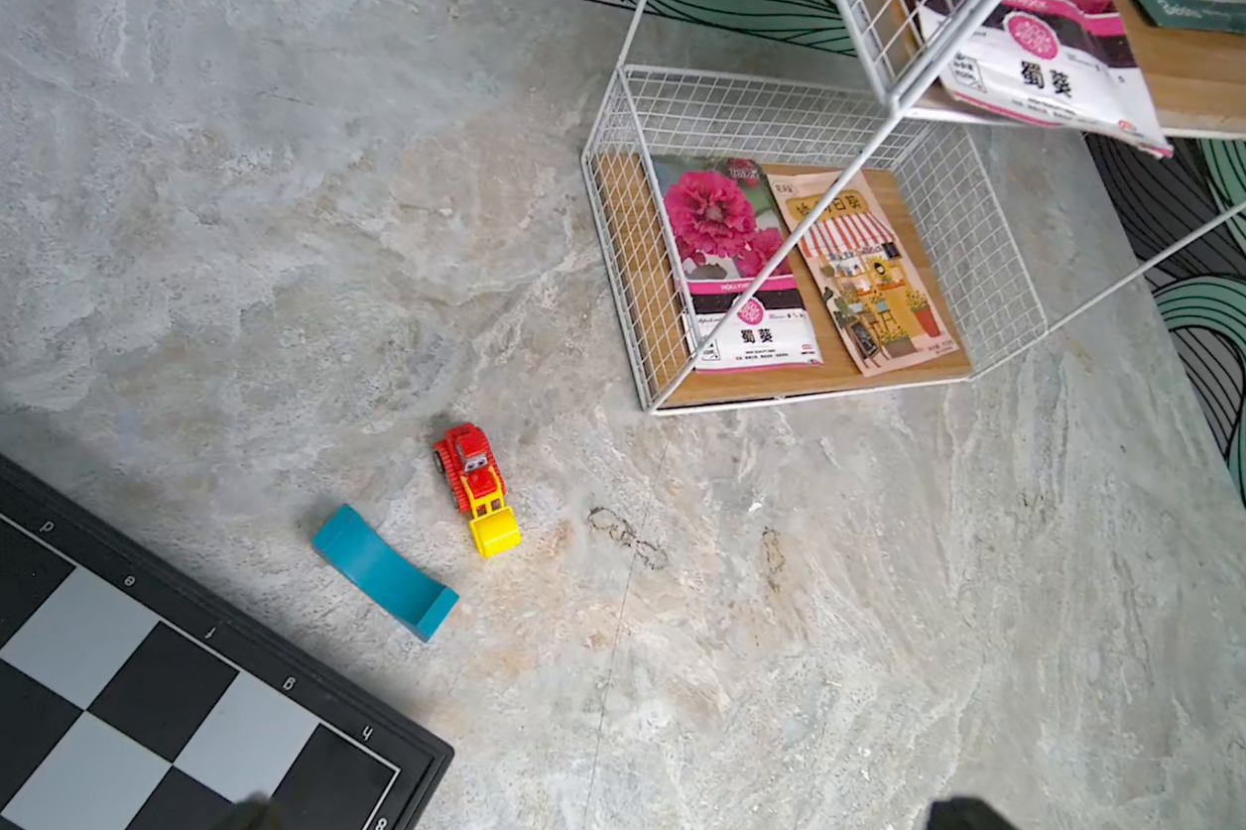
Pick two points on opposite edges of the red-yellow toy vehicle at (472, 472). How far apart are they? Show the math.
Real size ~ 7.2 cm
Endpoints: (453, 428), (505, 550)
Apparent size = sqrt((505 - 453)**2 + (550 - 428)**2) = 133 px
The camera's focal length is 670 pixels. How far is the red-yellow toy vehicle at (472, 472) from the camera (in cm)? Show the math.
Depth = focal length * real size / apparent size = 670 * 7.2 / 133 = 36.3 cm
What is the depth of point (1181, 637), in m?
0.555
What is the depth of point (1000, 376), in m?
0.585
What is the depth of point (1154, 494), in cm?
60.5
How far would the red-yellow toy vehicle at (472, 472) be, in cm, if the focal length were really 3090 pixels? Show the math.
Depth = focal length * real size / apparent size = 3090 * 7.2 / 133 = 167.3 cm
